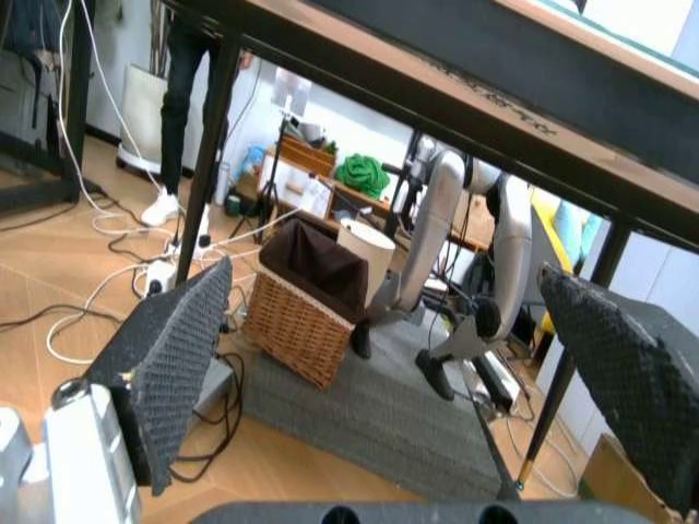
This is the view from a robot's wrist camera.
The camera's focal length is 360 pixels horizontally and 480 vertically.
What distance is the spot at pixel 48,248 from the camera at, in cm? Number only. 128.6
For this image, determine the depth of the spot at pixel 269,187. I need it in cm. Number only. 201.7
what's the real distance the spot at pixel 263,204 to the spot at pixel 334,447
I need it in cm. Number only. 161.7
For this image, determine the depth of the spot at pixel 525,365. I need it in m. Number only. 2.114
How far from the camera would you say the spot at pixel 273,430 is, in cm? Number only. 100.1
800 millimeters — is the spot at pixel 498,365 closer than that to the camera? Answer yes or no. no
